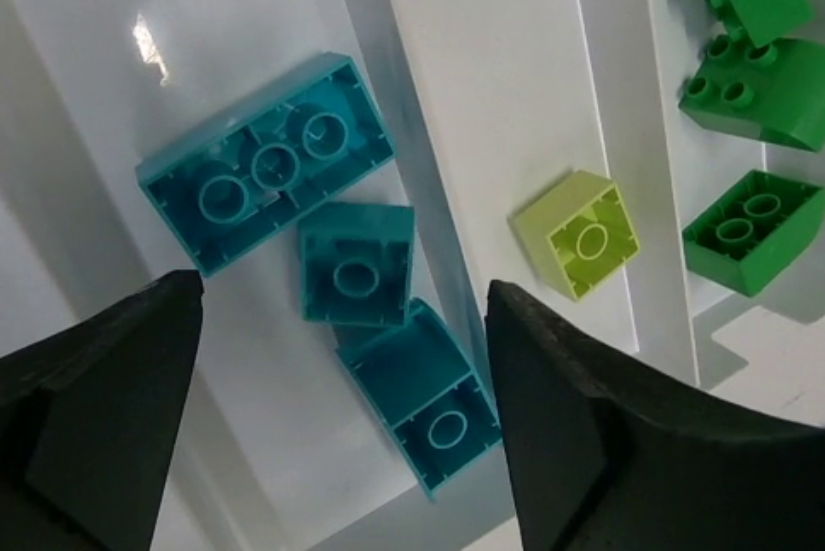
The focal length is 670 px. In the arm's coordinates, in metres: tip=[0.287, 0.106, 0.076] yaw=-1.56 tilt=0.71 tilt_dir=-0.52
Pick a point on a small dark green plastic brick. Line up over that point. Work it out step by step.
Small dark green plastic brick: at (762, 224)
Where the gripper would land: (288, 241)
Error right in the image ≈ 0.192 m
Error up in the image ≈ -0.018 m, after correcting for the viewing angle (in raw pixels, the point is above the landing spot)
Image right, in the arm's axes = (cos(yaw), sin(yaw)) = (cos(-1.56), sin(-1.56)) = (0.011, -1.000)
Image up, in the arm's axes = (-sin(yaw), cos(yaw)) = (1.000, 0.011)
Move = error right · image right + error up · image up = 0.192 · (0.011, -1.000) + (-0.018) · (1.000, 0.011) = (-0.016, -0.192) m
Goal = tip + move = (0.287, 0.106) + (-0.016, -0.192) = (0.271, -0.086) m
Length of the move = √((-0.016)² + (-0.192)²) = 0.193 m
Lined up to begin with (within 0.02 m)? 0.193 ≥ 0.02, so no
